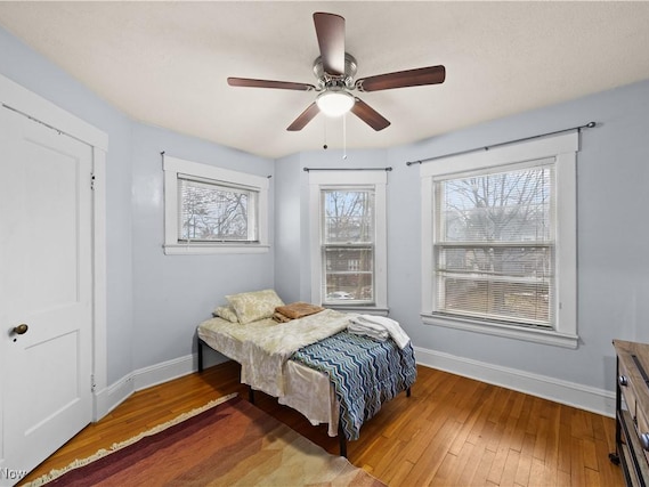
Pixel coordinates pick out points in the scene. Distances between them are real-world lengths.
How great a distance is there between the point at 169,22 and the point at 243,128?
1.34m

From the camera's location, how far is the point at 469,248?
9.55 ft

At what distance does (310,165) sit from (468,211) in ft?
6.28

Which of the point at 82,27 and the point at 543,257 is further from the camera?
the point at 543,257

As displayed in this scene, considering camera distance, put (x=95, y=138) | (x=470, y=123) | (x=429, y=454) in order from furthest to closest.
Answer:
(x=470, y=123) → (x=95, y=138) → (x=429, y=454)

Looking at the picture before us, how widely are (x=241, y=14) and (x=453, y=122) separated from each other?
7.04 ft

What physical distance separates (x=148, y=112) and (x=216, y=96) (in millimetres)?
755

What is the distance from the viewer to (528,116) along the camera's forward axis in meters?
2.54

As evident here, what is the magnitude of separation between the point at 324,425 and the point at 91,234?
2.32 m

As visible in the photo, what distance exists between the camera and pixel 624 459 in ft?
5.15

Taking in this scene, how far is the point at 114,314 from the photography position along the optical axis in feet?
7.98

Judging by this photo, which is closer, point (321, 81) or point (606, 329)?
point (321, 81)

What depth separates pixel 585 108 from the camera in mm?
2281

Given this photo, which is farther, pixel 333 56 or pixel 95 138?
pixel 95 138

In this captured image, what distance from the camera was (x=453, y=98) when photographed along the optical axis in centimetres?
229

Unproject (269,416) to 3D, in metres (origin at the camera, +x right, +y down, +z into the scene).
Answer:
(-0.44, 1.38, 2.22)

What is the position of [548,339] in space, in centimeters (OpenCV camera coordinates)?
(197, 85, 244)

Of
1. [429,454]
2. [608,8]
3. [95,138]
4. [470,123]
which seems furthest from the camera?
[470,123]

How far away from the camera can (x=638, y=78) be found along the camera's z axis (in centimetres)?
202

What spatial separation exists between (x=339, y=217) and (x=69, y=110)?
2613 mm

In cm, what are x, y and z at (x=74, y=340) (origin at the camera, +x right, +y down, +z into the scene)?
(-181, 71, 204)

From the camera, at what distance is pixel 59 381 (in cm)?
193

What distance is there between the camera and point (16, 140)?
1637 millimetres
